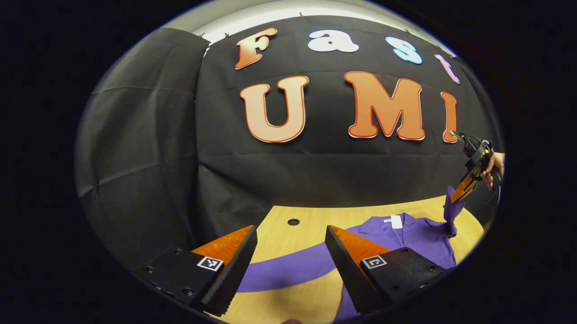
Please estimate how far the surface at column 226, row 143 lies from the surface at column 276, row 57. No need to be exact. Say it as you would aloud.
Fifty-eight centimetres

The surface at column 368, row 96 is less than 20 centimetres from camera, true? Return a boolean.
False

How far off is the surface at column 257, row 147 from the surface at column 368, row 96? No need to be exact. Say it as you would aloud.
Fifty-eight centimetres

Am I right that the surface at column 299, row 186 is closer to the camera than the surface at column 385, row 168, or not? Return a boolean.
False

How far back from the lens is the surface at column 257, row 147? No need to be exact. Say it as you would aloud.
Seventy centimetres

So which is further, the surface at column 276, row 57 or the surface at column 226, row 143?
The surface at column 226, row 143

